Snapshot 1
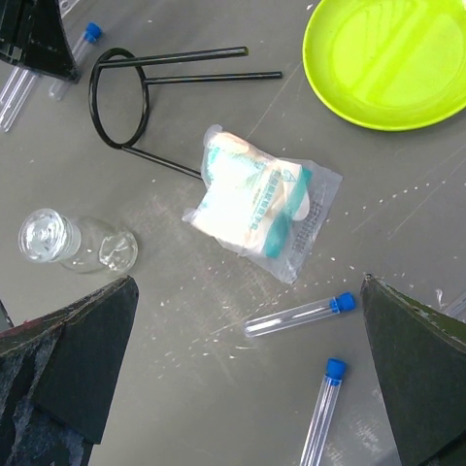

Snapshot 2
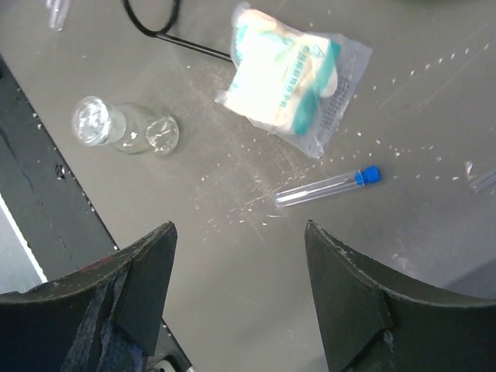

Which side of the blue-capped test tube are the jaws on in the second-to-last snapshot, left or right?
Left
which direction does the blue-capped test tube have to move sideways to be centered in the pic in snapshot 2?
Left
